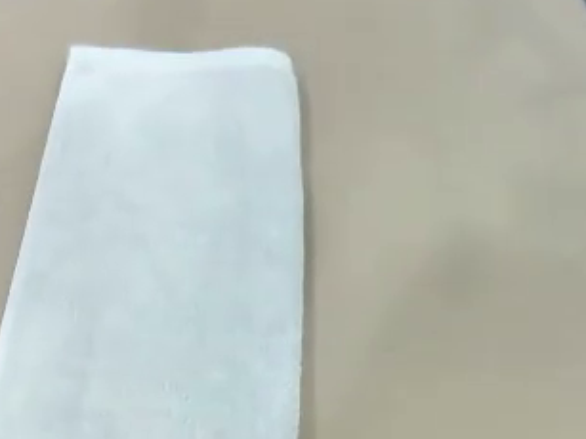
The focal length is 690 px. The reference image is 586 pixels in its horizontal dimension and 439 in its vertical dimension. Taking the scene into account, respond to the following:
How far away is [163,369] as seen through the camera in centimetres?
37.9

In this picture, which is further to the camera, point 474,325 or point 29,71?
point 29,71

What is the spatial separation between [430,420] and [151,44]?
0.361 meters

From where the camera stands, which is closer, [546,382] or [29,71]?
[546,382]

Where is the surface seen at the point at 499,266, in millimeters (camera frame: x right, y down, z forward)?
(141, 29, 460)

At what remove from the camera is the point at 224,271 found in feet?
1.388

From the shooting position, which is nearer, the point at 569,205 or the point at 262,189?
the point at 262,189

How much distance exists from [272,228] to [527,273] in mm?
179

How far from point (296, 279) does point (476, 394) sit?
13.1cm

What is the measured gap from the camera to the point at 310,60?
55.9cm

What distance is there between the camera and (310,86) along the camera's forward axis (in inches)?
21.18

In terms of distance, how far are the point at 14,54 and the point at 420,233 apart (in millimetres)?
349

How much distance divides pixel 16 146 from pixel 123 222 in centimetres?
10.9

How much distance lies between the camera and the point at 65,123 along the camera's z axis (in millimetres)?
481

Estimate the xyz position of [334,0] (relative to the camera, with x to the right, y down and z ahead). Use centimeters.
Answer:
(4.0, -20.1, 61.4)

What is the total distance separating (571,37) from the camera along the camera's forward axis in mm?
651

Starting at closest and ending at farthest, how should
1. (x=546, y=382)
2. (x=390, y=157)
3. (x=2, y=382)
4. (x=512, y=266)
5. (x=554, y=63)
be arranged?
(x=2, y=382) < (x=546, y=382) < (x=512, y=266) < (x=390, y=157) < (x=554, y=63)

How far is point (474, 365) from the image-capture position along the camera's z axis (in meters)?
0.411

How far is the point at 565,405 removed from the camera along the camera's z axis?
40.3cm

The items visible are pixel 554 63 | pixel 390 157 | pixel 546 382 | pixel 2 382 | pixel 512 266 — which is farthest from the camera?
pixel 554 63

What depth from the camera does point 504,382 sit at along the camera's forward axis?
40.7 cm

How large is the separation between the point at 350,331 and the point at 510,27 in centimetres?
38.4

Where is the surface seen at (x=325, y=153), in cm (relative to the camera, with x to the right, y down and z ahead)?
(2.3, -4.8, 49.8)
